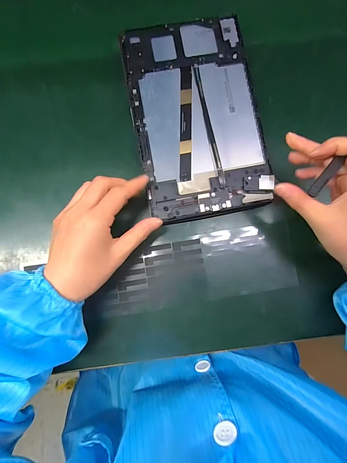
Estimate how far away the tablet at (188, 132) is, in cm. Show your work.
Edges: (176, 23), (214, 216)
Physical span ≈ 23.9 cm
Span in the image = √((214 − 176)² + (216 − 23)²) = 197 px
Focal length ≈ 260 px
Depth = focal length × physical span / span in the image = 260 × 23.9 / 197 = 31.5 cm
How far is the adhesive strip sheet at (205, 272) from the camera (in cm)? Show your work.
Edges: (85, 305), (296, 270)
Physical span ≈ 26.7 cm
Span in the image = √((296 − 85)² + (305 − 270)²) = 214 px
Depth = focal length × physical span / span in the image = 260 × 26.7 / 214 = 32.4 cm
